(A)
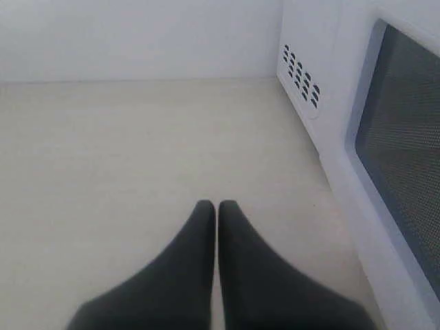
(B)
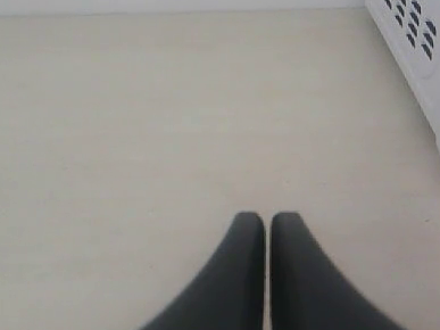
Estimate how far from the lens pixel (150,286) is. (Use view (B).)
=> 348 mm.
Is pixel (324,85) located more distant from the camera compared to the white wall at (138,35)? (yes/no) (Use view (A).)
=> No.
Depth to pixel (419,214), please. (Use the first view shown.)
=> 246 mm.
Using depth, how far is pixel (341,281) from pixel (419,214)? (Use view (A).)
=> 97 mm.
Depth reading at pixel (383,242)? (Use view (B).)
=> 360 mm.
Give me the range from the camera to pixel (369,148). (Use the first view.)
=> 321 mm.
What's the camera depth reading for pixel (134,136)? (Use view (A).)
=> 503 mm.
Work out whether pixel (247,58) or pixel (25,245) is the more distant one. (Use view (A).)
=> Pixel (247,58).
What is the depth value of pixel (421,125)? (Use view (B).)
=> 460 mm.
